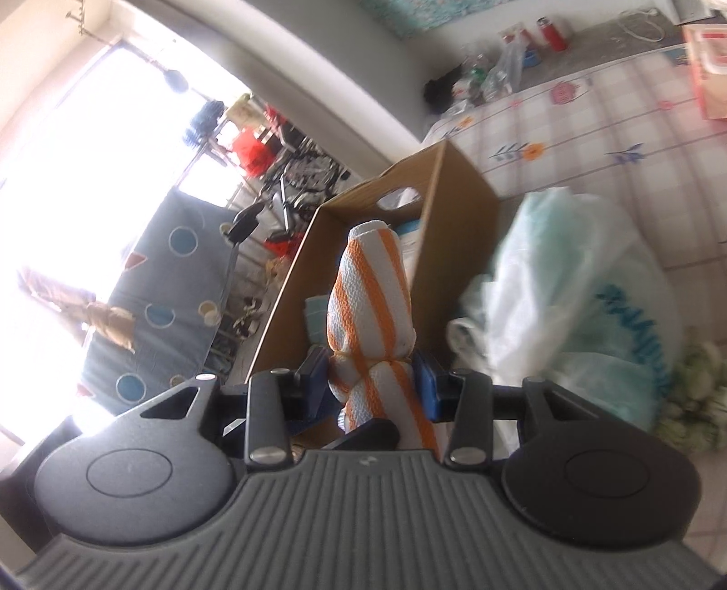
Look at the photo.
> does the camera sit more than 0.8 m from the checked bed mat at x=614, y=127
no
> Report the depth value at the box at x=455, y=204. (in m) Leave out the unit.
0.371
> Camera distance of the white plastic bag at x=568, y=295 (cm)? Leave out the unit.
19.1
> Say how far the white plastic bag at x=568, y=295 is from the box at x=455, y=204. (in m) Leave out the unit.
0.205
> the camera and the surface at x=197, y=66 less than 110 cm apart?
no
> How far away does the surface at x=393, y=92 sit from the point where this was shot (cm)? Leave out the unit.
161.3
